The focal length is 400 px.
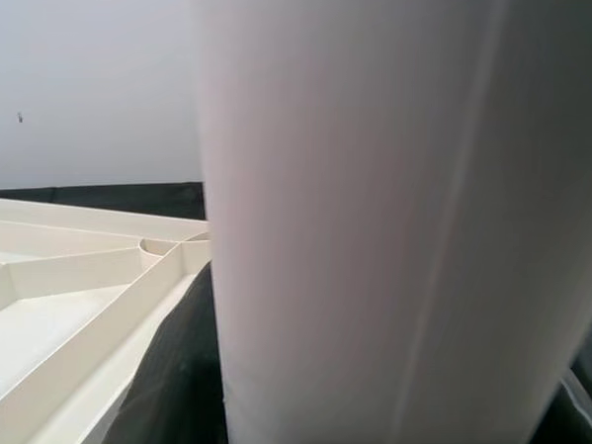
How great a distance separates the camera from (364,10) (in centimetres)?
4.0

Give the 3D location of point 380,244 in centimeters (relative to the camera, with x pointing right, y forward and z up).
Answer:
(1.1, 5.0, -0.3)

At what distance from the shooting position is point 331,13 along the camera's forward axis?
0.136 ft

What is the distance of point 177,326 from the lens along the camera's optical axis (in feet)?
0.22

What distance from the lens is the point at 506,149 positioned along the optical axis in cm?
4.4

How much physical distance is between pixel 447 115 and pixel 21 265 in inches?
14.72

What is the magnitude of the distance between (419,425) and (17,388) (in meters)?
0.22

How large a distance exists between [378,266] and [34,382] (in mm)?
231

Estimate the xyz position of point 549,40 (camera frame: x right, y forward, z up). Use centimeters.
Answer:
(2.6, 3.9, 1.8)

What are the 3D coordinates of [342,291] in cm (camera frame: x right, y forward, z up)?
(0.6, 5.3, -0.9)

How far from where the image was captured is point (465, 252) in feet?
0.16

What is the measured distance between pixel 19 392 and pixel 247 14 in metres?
0.23

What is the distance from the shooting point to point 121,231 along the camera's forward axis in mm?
370

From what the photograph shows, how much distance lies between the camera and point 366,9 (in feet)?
0.13

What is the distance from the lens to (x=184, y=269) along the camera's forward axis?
0.35 metres

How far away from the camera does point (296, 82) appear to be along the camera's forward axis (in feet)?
0.15

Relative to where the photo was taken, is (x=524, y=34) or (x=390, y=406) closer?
(x=524, y=34)

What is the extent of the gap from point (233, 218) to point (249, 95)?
0.02m
